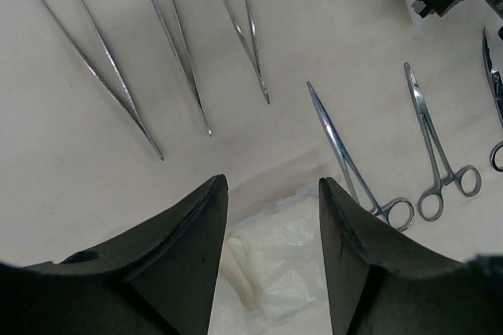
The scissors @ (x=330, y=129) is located 15.3 centimetres from the end effector's fingertips.
